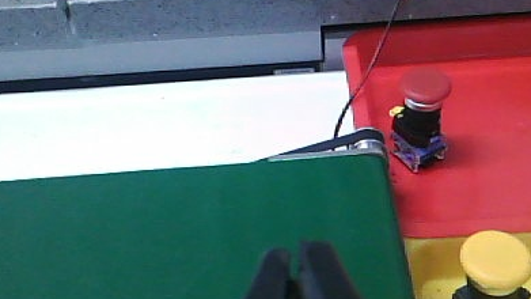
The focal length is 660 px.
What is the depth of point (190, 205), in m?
0.422
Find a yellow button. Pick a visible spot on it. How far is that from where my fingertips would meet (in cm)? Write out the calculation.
Where the fingertips would meet: pixel (303, 298), depth ≈ 11.7 cm
Yellow button: pixel (495, 260), depth ≈ 35.8 cm
Forward = object depth - fingertip depth = 35.8 - 11.7 = 24.1 cm
Right of the fingertips ≈ 10.4 cm
Down from the fingertips ≈ 4.5 cm
Distance = sqrt(forward^2 + right^2 + down^2) = sqrt(24.1^2 + 10.4^2 + 4.5^2) = 26.6 cm
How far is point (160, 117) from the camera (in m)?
0.599
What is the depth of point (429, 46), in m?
0.619
